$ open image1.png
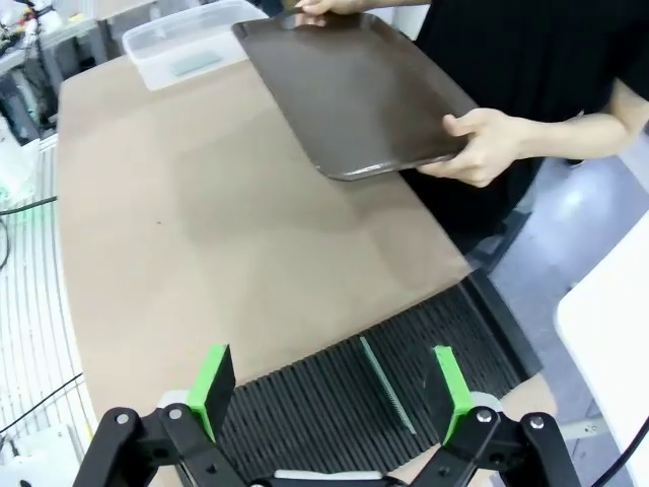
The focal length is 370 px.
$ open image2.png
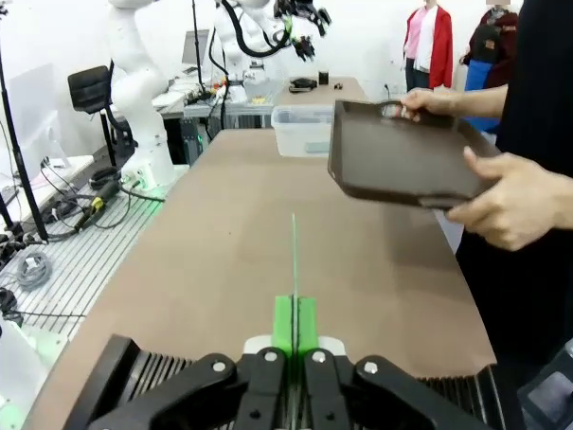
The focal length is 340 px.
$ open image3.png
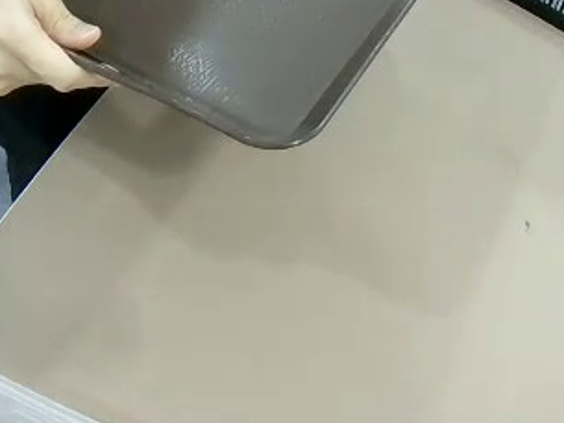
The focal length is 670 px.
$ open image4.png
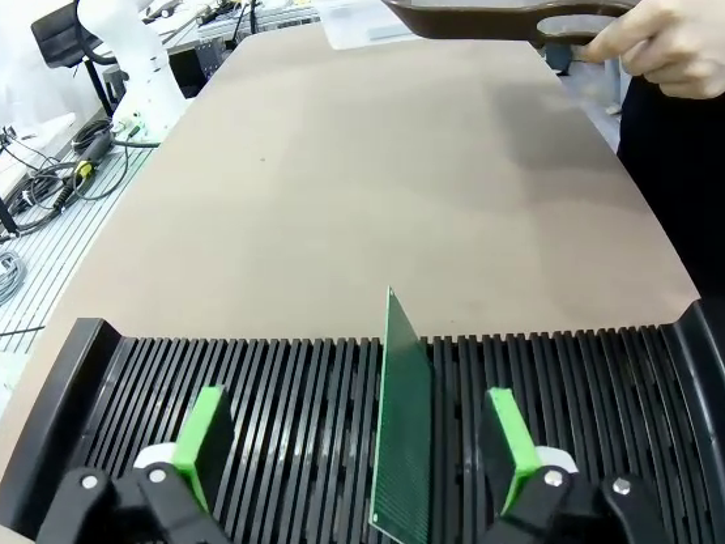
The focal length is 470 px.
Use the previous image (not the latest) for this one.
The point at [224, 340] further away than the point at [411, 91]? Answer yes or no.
no

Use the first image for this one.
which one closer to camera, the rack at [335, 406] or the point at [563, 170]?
rack at [335, 406]

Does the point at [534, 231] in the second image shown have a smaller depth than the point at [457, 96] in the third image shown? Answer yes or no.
yes

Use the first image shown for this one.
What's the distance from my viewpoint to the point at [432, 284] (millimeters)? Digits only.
538

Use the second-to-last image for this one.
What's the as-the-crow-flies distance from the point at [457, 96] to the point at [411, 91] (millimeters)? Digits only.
51

